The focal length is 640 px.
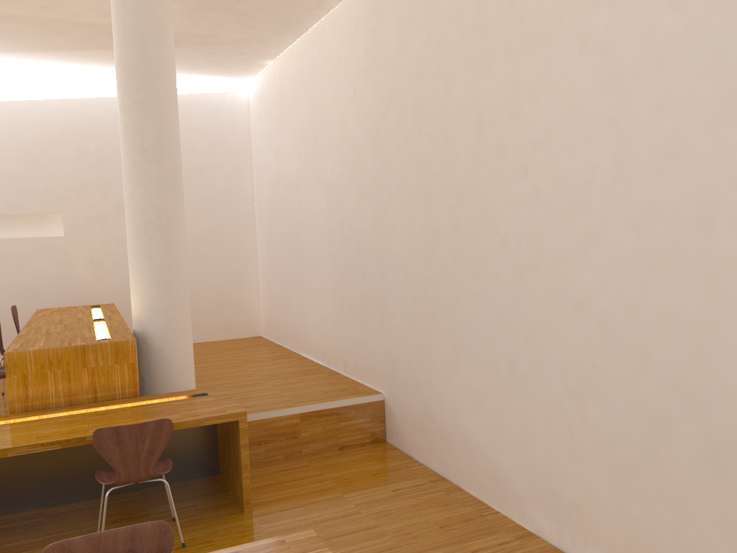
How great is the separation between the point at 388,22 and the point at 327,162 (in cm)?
154

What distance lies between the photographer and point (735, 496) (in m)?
2.27

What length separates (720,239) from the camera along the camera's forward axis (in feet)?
7.40

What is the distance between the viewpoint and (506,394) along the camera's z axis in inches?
137

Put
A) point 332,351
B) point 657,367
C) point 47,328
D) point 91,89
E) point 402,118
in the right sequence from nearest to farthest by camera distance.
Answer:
point 657,367
point 402,118
point 47,328
point 332,351
point 91,89

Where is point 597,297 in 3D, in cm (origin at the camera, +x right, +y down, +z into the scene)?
(101, 9, 281)

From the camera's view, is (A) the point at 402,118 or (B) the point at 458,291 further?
(A) the point at 402,118

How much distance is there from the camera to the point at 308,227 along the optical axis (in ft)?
20.7

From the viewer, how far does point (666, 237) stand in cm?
246

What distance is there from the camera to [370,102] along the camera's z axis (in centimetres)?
482

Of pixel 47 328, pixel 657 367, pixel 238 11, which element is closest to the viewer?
pixel 657 367

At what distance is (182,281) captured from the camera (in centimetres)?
476

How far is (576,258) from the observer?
2917 millimetres

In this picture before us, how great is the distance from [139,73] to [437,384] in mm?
3020

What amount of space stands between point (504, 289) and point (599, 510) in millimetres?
1178

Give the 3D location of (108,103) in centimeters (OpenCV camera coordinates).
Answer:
(-303, -202, 743)

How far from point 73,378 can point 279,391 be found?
1.63 metres

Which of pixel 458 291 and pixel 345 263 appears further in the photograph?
pixel 345 263

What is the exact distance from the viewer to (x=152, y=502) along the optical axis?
3.95 meters

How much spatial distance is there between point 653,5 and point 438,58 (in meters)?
1.62

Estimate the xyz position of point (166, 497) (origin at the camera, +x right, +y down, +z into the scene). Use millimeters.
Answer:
(-1273, 1395, 4024)

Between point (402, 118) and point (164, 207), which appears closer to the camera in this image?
point (402, 118)

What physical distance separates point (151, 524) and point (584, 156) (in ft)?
7.42
